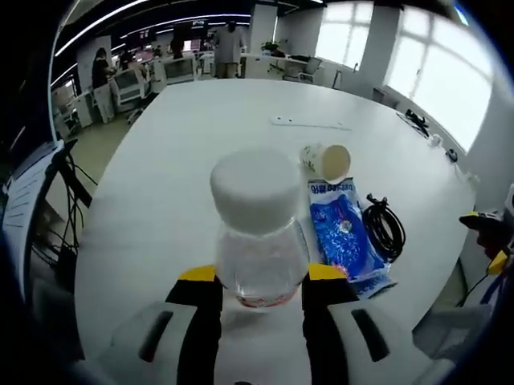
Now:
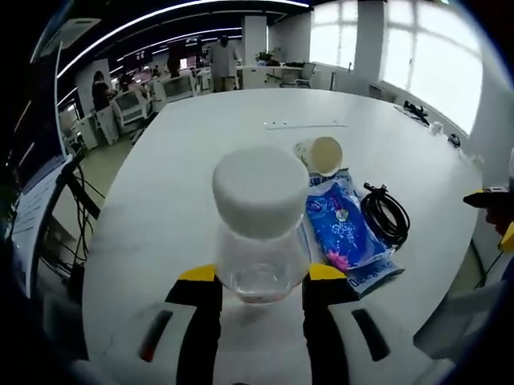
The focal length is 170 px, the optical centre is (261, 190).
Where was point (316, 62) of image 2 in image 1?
[322, 58]
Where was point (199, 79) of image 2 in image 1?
[201, 62]
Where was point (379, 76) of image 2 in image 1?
[384, 81]
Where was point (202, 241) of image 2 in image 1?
[203, 244]
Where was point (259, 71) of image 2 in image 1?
[263, 61]
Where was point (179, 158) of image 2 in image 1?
[178, 147]
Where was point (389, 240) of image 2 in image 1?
[385, 253]
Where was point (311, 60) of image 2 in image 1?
[316, 55]
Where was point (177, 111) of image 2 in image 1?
[176, 95]
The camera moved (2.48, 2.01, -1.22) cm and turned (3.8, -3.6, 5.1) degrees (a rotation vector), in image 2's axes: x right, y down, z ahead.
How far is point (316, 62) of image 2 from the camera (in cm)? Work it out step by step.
In image 1: (322, 58)
Lens distortion: too large to triangulate
Depth ≈ 319.6 cm
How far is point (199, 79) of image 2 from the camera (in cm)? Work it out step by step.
In image 1: (201, 62)
Lens distortion: too large to triangulate
Depth ≈ 236.8 cm
